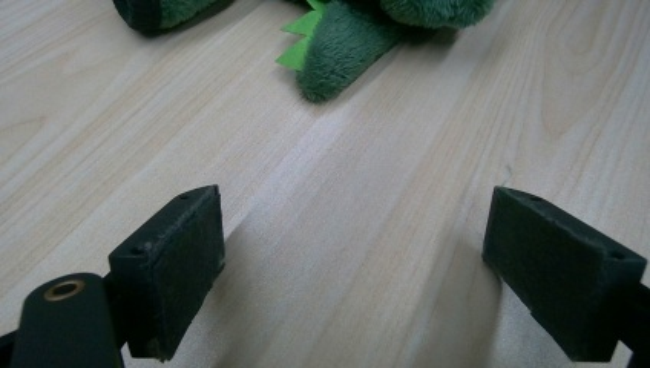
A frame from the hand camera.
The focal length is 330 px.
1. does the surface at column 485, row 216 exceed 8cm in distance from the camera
yep
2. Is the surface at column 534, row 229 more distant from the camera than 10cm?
nope
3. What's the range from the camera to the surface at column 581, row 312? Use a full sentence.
The photo places the surface at column 581, row 312 at a depth of 6.1cm.
